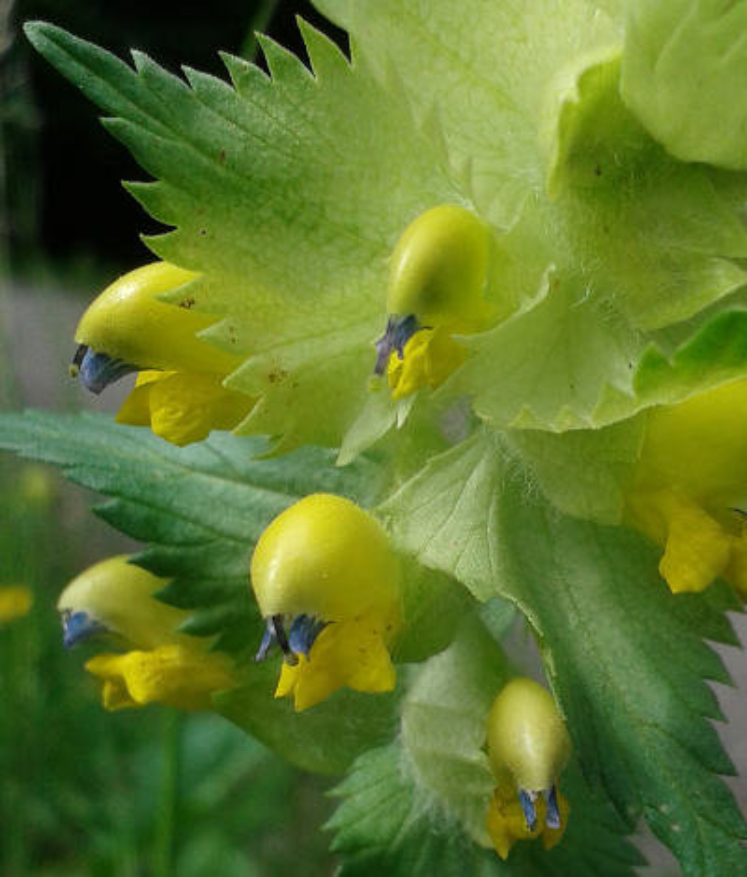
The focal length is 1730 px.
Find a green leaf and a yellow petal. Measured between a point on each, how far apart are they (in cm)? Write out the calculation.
Green leaf: at (273, 209), depth ≈ 9.1 cm
Yellow petal: at (161, 678), depth ≈ 10.1 cm
Gap in the image plane ≈ 2.7 cm
Depth gap = 10.1 - 9.1 = 1.0 cm
Straight-line distance = √(gap in the image plane² + depth gap²) = √(2.7² + 1.0²) = 2.9 cm
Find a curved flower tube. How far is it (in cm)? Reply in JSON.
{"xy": [327, 599], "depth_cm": 8.5}
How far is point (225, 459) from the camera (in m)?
0.10
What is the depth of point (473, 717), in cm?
9.9
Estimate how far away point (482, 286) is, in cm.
8.7
